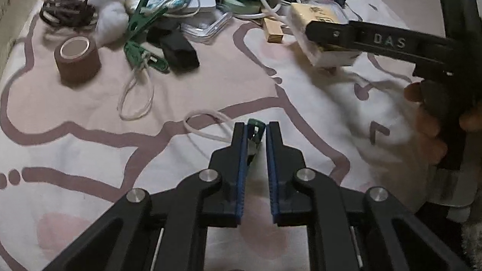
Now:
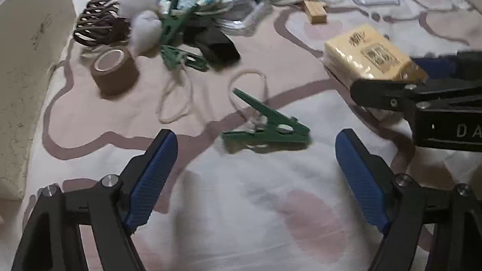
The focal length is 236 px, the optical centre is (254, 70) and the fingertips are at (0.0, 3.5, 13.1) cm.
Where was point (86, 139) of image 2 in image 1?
[46, 126]
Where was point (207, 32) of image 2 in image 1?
[172, 35]
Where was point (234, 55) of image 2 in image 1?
[195, 63]
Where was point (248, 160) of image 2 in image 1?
[201, 163]
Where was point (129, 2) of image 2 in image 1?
out of view
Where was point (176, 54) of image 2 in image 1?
[141, 53]
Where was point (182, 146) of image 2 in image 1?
[141, 144]
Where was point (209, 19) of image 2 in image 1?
[175, 22]
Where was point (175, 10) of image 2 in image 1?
[144, 8]
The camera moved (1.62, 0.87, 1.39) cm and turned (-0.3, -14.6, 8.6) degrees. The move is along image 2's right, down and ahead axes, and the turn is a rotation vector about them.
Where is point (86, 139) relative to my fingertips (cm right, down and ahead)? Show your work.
Match in image 1: (46, 126)
Lens distortion: too large to triangulate
Estimated depth ≈ 14.3 cm
Right of the camera ≈ -13.0 cm
Down from the camera ≈ 5.4 cm
Offset = (right, down, depth) - fingertips = (-13.0, 5.4, 14.3) - (0.0, 3.5, 13.1) = (-13.0, 1.9, 1.2) cm
If I closed now, would that point be between the fingertips? no
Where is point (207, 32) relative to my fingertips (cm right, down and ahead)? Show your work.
Match in image 1: (172, 35)
Lens distortion: too large to triangulate
Estimated depth ≈ 19.7 cm
Right of the camera = (x - centre x) × depth / focal length = (207 - 254) × 19.7 / 236 = -3.9 cm
Down from the camera = (y - centre y) × depth / focal length = (32 - 70) × 19.7 / 236 = -3.2 cm
Offset = (right, down, depth) - fingertips = (-3.9, -3.2, 19.7) - (0.0, 3.5, 13.1) = (-3.9, -6.7, 6.6) cm
If I closed now, would that point be between the fingertips? no
